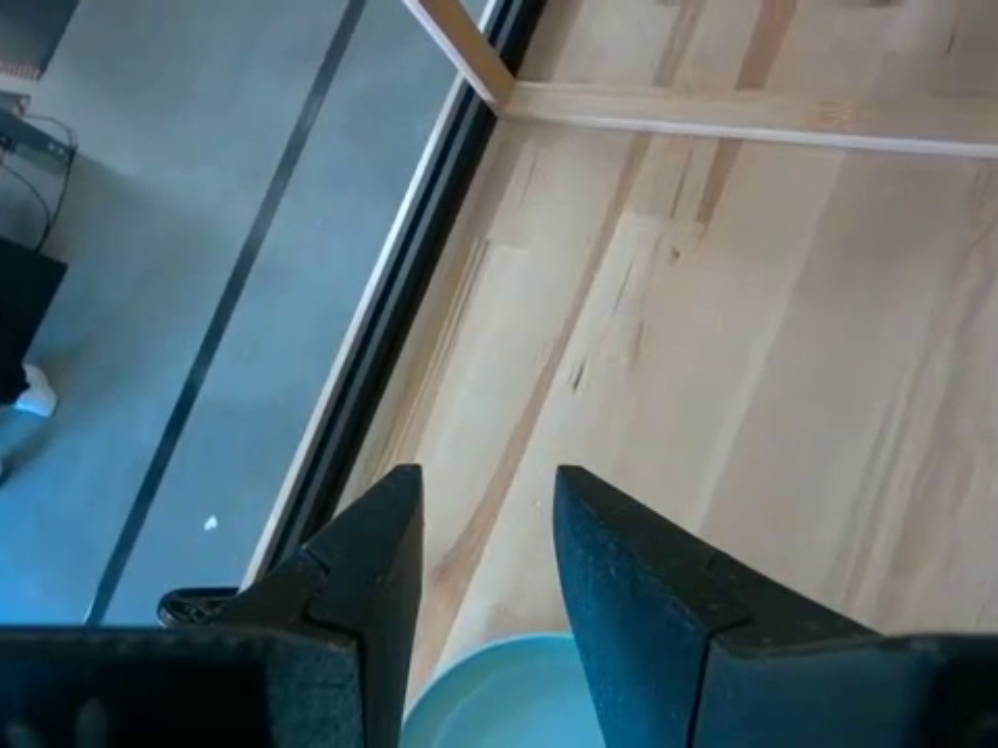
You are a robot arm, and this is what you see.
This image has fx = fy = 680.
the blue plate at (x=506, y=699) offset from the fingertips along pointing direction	0.14 m
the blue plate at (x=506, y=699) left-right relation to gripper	right
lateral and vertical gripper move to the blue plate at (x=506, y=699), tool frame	0.02 m right, 0.18 m down
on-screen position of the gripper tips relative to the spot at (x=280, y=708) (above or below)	above
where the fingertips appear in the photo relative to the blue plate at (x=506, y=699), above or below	above
